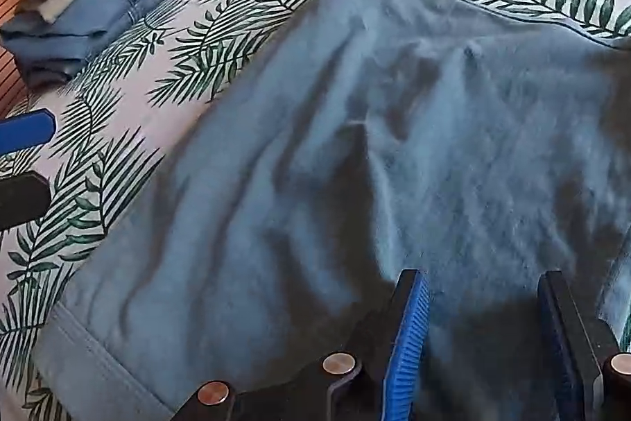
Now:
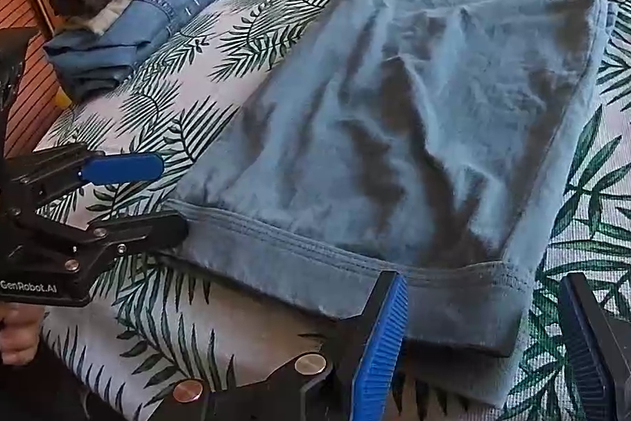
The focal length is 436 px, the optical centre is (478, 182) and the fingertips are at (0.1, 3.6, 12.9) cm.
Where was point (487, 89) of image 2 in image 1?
[488, 206]
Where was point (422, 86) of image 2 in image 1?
[387, 191]
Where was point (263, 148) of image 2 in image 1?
[167, 252]
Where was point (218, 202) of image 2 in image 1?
[103, 334]
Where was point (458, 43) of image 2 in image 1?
[455, 108]
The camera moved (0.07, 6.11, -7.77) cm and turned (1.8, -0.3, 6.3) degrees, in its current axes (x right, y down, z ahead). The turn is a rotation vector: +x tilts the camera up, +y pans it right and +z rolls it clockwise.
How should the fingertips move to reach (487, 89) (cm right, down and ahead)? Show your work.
Match in image 1: (488, 206)
Lens distortion: small
Without the rotation = (488, 206) rotated by (-1.8, 0.3, -6.3) degrees = (494, 218)
Parallax in y = 218 − 89 = 129 px
Pixels from centre = 218 − 182 = 36 px
Depth = (focal length × move down − pixels from centre × move ahead) ÷ parallax = (436 × 6.11 − 36 × (-7.77)) ÷ 129 = (2663.96 − (-279.72)) ÷ 129 = 2943.68 ÷ 129 = 22.8 cm
Right of the camera = (x − centre x) × depth ÷ focal length = (487 − 478) × 22.8 ÷ 436 = 0.5 cm
Down from the camera = (y − centre y) × depth ÷ focal length = (89 − 182) × 22.8 ÷ 436 = -4.9 cm
From the fingertips = (right, down, depth) − fingertips = (0.5, -4.9, 22.8) − (0.1, 3.6, 12.9) = (0.4, -8.5, 9.9) cm
Between the fingers? no
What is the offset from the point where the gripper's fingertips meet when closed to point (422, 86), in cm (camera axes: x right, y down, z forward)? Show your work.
Match in image 1: (387, 191)
Lens distortion: small
Without the rotation = (387, 191) rotated by (-1.8, 0.3, -6.3) degrees = (392, 214)
Parallax in y = 214 − 86 = 128 px
Pixels from centre = 214 − 182 = 32 px
Depth = (focal length × move down − pixels from centre × move ahead) ÷ parallax = (436 × 6.11 − 32 × (-7.77)) ÷ 128 = (2663.96 − (-248.64)) ÷ 128 = 2912.6 ÷ 128 = 22.8 cm
Right of the camera = (x − centre x) × depth ÷ focal length = (422 − 478) × 22.8 ÷ 436 = -2.9 cm
Down from the camera = (y − centre y) × depth ÷ focal length = (86 − 182) × 22.8 ÷ 436 = -5.0 cm
From the fingertips = (right, down, depth) − fingertips = (-2.9, -5.0, 22.8) − (0.1, 3.6, 12.9) = (-3.0, -8.6, 9.9) cm
Between the fingers? no
